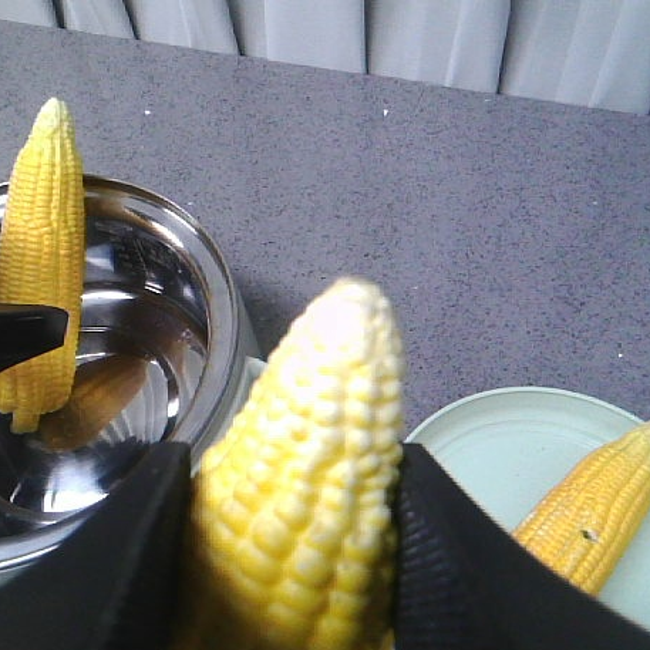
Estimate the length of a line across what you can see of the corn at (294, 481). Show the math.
Actual size ≈ 3.0 cm
Edges: (196, 477), (391, 486)
Size in pixels = sqrt((391 - 196)^2 + (486 - 477)^2) = 195 px
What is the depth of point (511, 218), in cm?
55.1
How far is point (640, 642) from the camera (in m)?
0.066
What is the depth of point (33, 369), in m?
0.402
